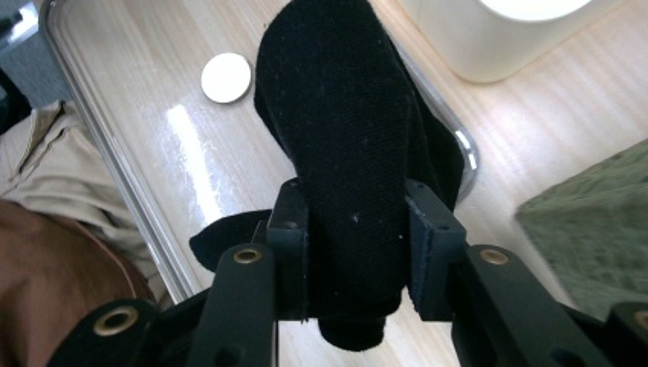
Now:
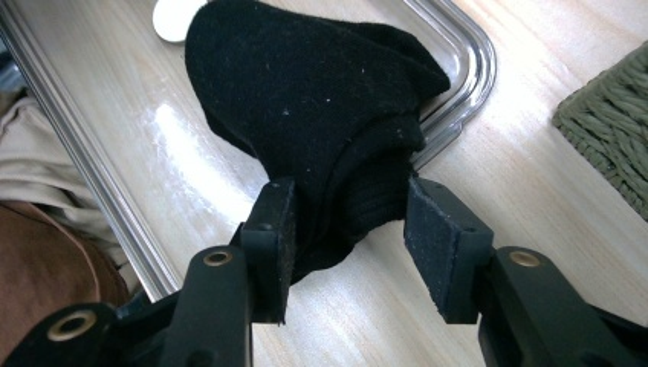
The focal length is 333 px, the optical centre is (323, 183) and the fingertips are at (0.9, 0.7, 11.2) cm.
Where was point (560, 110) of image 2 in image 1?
[522, 209]
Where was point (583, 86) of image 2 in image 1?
[540, 193]
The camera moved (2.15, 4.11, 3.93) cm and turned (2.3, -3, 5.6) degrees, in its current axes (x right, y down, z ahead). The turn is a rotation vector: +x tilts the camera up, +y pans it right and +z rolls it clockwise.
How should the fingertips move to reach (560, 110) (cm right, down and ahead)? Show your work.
Match in image 1: (522, 209)
Lens distortion: small
With the camera's turn undone = (522, 209) rotated by (-2.3, 3, -5.6) degrees = (549, 202)
Shift in y = 202 − 110 = 92 px
Pixels from centre = 202 − 183 = 19 px
Depth = (focal length × move down − pixels from centre × move ahead) / shift = (333 × 4.11 − 19 × 3.93) / 92 = (1368.63 − 74.67) / 92 = 1293.96 / 92 = 14.1 cm
Right of the camera = (x − centre x) × depth / focal length = (560 − 323) × 14.1 / 333 = 10.0 cm
Down from the camera = (y − centre y) × depth / focal length = (110 − 183) × 14.1 / 333 = -3.1 cm
Offset = (right, down, depth) − fingertips = (10.0, -3.1, 14.1) − (0.9, 0.7, 11.2) = (9.1, -3.8, 2.9) cm
Between the fingers? no
